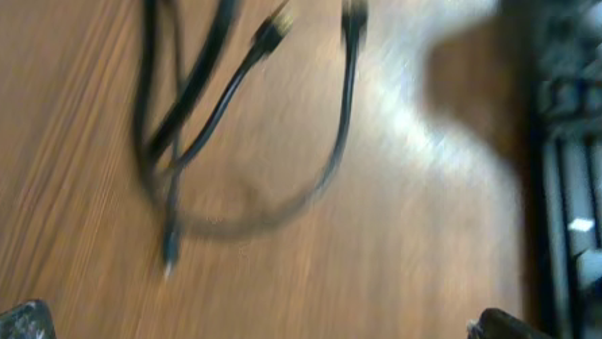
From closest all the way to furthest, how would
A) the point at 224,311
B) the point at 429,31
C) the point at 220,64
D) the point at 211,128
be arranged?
the point at 224,311 < the point at 211,128 < the point at 220,64 < the point at 429,31

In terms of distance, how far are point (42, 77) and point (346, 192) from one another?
0.838 ft

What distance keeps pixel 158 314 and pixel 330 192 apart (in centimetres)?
14.2

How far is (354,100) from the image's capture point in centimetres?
34.3

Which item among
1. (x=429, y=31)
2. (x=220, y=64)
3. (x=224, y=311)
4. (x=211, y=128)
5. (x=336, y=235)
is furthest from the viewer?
(x=429, y=31)

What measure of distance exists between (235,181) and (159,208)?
5.7cm

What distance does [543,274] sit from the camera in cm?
29.7

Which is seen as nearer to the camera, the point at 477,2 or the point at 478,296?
the point at 478,296

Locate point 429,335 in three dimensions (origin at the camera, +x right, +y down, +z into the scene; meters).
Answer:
(0.082, 0.106, 0.285)

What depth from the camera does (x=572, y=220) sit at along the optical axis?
0.977 ft

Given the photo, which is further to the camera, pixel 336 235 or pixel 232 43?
pixel 232 43

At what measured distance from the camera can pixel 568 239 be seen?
0.964 ft

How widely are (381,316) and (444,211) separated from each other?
0.286ft

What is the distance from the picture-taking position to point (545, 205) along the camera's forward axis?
0.306 metres

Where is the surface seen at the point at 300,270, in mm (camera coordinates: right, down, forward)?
(-1, 68, 294)

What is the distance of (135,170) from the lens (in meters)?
0.312

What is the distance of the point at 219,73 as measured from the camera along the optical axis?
1.133ft

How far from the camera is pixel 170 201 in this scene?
30.6cm

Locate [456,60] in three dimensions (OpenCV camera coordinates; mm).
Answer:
(125, -88, 362)

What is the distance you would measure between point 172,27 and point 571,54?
0.309 metres

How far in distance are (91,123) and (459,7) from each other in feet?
1.041

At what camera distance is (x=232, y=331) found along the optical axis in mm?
277

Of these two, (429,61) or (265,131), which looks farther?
(429,61)
